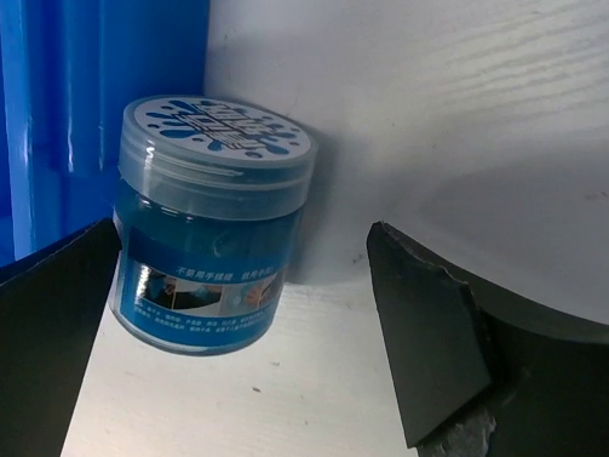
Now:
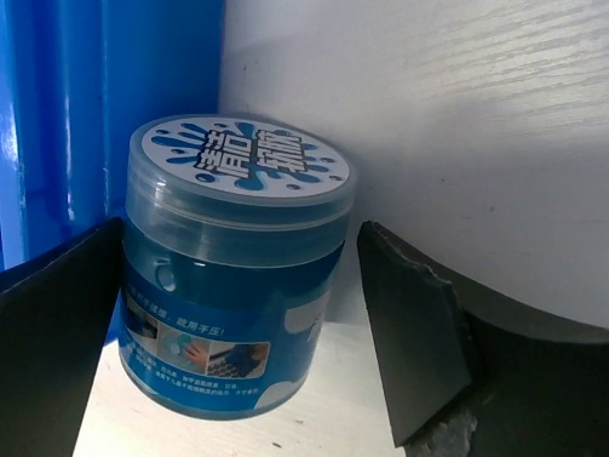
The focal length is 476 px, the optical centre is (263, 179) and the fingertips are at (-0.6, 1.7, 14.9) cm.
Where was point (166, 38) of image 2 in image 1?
[157, 20]
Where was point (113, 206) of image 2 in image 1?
[107, 164]
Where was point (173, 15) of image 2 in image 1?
[163, 0]
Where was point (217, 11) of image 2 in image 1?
[203, 2]
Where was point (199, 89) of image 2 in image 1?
[186, 72]
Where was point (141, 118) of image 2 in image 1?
[133, 94]
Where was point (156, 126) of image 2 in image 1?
[147, 102]
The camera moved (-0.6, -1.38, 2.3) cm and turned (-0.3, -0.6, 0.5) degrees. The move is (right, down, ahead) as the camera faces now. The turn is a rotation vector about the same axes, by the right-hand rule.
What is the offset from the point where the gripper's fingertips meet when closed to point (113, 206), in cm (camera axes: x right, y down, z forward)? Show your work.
Match in image 1: (107, 164)
Lens distortion: small
With the camera's turn undone = (107, 164) rotated by (0.3, 0.6, -0.5) degrees = (112, 163)
Shift in y = 163 − 206 = -43 px
Pixels from centre = 163 − 179 = -16 px
Depth = (focal length × move down − pixels from centre × move ahead) / shift = (476 × (-1.38) − (-16) × 2.3) / (-43) = (-656.88 − (-36.8)) / (-43) = -620.08 / (-43) = 14.4 cm
Right of the camera = (x − centre x) × depth / focal length = (113 − 263) × 14.4 / 476 = -4.5 cm
Down from the camera = (y − centre y) × depth / focal length = (206 − 179) × 14.4 / 476 = 0.8 cm
Offset = (right, down, depth) − fingertips = (-4.5, 0.8, 14.4) − (-0.6, 1.7, 14.9) = (-3.9, -0.9, -0.5) cm
Is that point where the fingertips would close? maybe
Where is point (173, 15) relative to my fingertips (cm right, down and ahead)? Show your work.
Match in image 1: (163, 0)
Lens distortion: small
With the camera's turn undone = (163, 0) rotated by (0.3, 0.6, -0.5) degrees = (166, -2)
Shift in y = -2 − 15 = -17 px
Pixels from centre = -2 − 179 = -181 px
Depth = (focal length × move down − pixels from centre × move ahead) / shift = (476 × (-1.38) − (-181) × 2.3) / (-17) = (-656.88 − (-416.3)) / (-17) = -240.58 / (-17) = 14.2 cm
Right of the camera = (x − centre x) × depth / focal length = (173 − 263) × 14.2 / 476 = -2.7 cm
Down from the camera = (y − centre y) × depth / focal length = (15 − 179) × 14.2 / 476 = -4.9 cm
Offset = (right, down, depth) − fingertips = (-2.7, -4.9, 14.2) − (-0.6, 1.7, 14.9) = (-2.1, -6.6, -0.7) cm
Is that point where the fingertips would close? no
